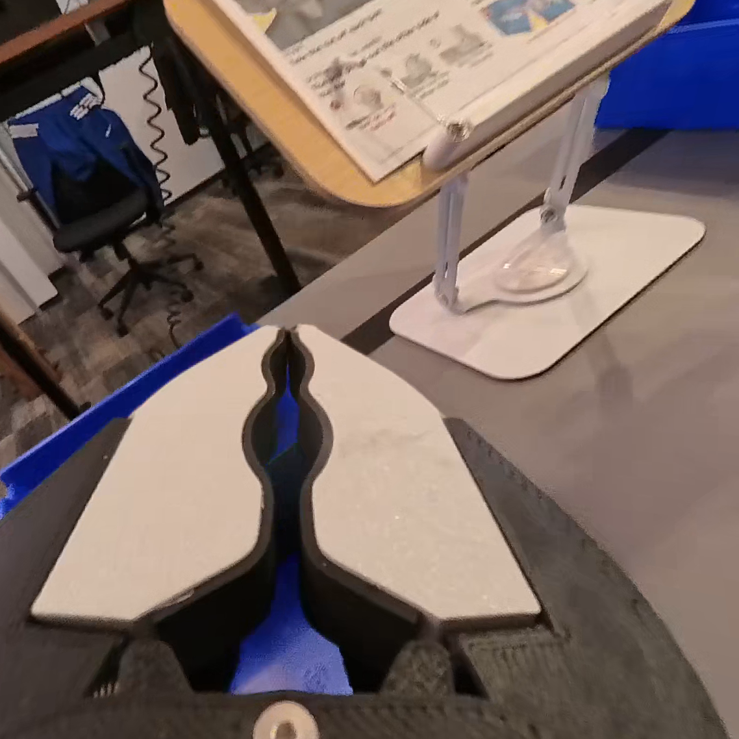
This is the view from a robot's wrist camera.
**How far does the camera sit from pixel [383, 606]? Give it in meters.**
approx. 0.065 m

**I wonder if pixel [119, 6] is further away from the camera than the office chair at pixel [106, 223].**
no

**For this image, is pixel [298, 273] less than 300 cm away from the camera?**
yes

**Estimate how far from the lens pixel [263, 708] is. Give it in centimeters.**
approx. 5.0 cm

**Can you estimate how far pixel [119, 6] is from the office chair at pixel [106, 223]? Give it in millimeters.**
approx. 1333 mm

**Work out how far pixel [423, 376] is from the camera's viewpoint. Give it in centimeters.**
approx. 43.6 cm

